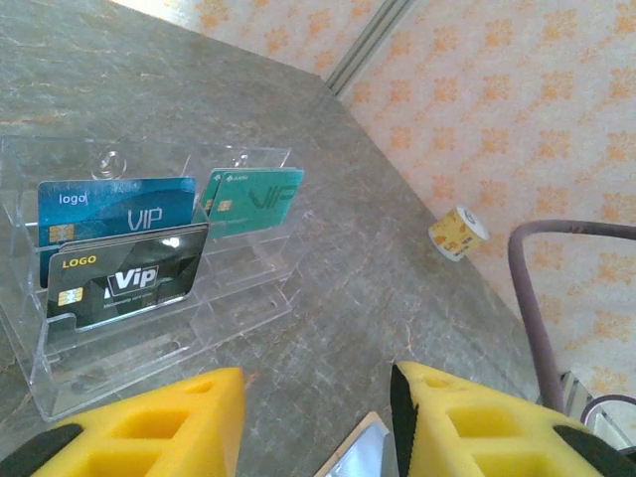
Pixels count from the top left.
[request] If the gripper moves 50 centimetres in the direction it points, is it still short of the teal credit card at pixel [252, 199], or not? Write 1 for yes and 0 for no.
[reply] 0
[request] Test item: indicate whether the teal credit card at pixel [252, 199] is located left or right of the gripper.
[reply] Left.
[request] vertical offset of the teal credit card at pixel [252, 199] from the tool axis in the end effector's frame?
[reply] Down 2.7 centimetres.
